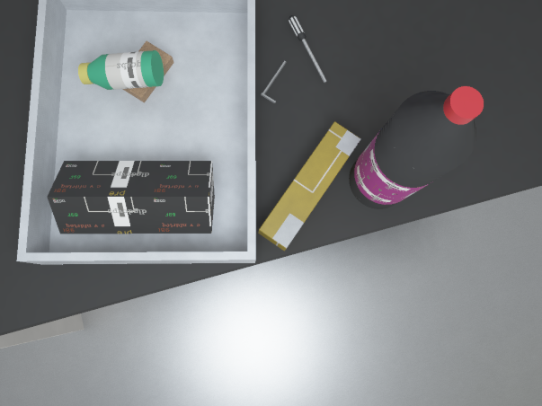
Out of the surface at (470, 289) and the screwdriver at pixel (302, 39), closest to the camera is the screwdriver at pixel (302, 39).
Measured from the camera, the surface at (395, 83) is 770 millimetres away.
The box at pixel (308, 186) is at a depth of 693 millimetres.
